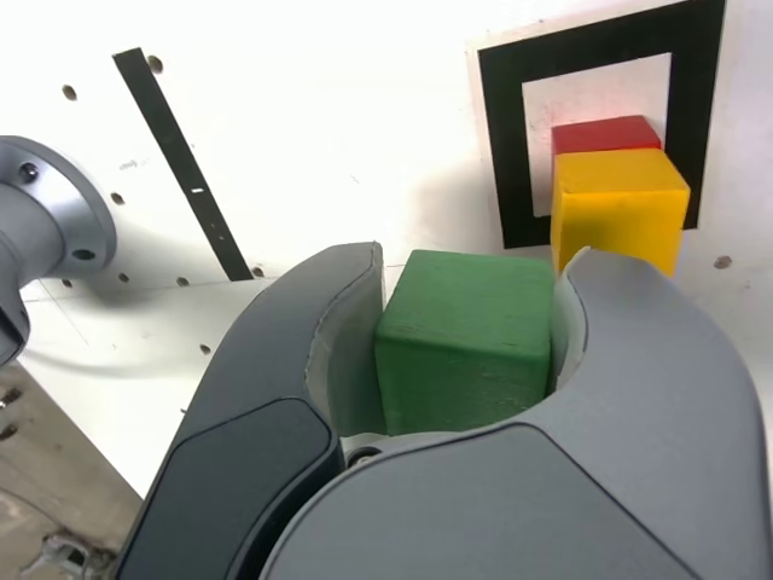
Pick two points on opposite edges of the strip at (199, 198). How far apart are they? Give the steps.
True span ≈ 14.8 cm
Opposite edges: (126, 52), (239, 279)
Apparent span = √((239 - 126)² + (279 - 52)²) = 254 px
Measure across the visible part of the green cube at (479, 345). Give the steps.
True span ≈ 3.8 cm
Opposite edges: (376, 341), (550, 348)
Apparent span = √((550 - 376)² + (348 - 341)²) = 174 px
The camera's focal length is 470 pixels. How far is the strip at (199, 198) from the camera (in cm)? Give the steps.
Depth = focal length · true span / apparent span = 470 · 14.8 / 254 = 27.4 cm
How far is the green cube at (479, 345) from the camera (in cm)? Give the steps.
Depth = focal length · true span / apparent span = 470 · 3.8 / 174 = 10.3 cm
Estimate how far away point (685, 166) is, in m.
0.23
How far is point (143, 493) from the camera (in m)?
0.57
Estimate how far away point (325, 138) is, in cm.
25.6
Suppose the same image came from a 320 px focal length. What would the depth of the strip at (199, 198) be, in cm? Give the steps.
Depth = focal length · true span / apparent span = 320 · 14.8 / 254 = 18.6 cm
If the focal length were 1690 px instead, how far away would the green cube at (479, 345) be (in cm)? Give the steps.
Depth = focal length · true span / apparent span = 1690 · 3.8 / 174 = 36.9 cm
